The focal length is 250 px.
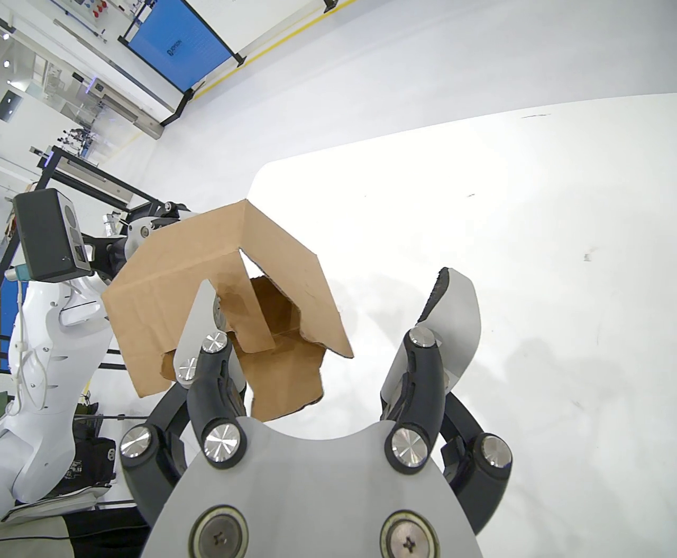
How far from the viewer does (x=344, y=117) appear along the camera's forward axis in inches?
66.23

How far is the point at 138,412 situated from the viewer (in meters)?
1.958

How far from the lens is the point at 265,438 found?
0.063 metres

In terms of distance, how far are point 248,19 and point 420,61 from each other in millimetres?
2239

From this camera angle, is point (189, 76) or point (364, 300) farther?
point (189, 76)

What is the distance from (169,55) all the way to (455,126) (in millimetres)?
4304

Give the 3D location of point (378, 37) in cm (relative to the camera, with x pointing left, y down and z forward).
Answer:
(-46.2, -176.9, 172.1)

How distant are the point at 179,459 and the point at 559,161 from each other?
48.0 centimetres

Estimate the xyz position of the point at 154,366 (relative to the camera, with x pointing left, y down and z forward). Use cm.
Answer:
(9.4, 5.1, 14.8)

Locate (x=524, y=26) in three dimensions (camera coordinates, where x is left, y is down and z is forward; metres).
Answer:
(-1.058, -1.270, 1.076)

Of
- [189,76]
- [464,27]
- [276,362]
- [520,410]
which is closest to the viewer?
[276,362]

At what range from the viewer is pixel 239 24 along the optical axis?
255.8cm

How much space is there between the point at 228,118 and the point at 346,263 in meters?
3.207

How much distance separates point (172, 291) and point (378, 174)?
0.446 metres

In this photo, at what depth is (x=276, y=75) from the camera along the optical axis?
2.490 metres

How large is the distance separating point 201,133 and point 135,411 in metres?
3.165

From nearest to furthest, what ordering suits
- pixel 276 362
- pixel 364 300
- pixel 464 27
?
pixel 276 362 → pixel 364 300 → pixel 464 27

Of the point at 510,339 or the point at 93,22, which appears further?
the point at 93,22

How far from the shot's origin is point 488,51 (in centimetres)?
116.2

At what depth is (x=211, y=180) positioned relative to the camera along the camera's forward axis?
8.477 feet

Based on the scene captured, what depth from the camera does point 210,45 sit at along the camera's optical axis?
2.859 m

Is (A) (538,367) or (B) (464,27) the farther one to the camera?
(B) (464,27)

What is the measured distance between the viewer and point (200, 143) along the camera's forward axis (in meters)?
3.110
